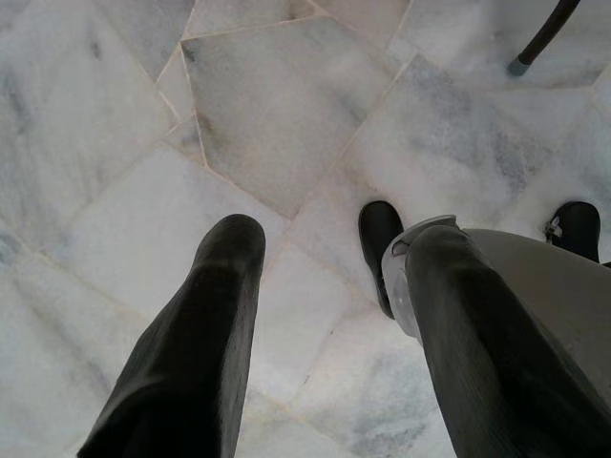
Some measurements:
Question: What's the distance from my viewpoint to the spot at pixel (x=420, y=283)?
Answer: Maybe 3.7 in.

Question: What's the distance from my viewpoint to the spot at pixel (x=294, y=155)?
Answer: Maybe 25.1 in.

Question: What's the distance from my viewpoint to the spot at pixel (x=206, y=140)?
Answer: Maybe 25.5 in.

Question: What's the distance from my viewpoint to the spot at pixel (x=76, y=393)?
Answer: Maybe 28.1 in.

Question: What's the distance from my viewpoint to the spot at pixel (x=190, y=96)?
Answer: Maybe 25.3 in.

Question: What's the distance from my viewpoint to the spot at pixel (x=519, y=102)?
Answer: Maybe 23.9 in.

